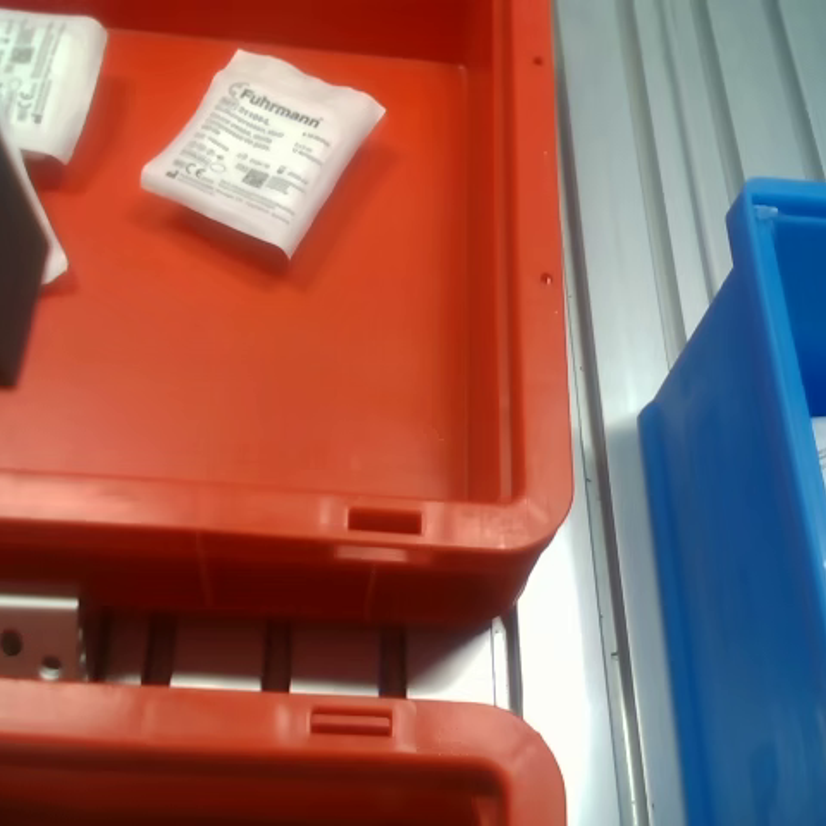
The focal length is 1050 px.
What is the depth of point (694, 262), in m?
0.466
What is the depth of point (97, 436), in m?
0.390
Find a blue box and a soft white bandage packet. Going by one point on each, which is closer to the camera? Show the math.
Blue box: at (770, 696), depth ~ 29.4 cm
Soft white bandage packet: at (272, 136), depth ~ 43.4 cm
Comparison: 29.4 < 43.4
Closer to the camera: blue box
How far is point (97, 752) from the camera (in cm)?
26.3
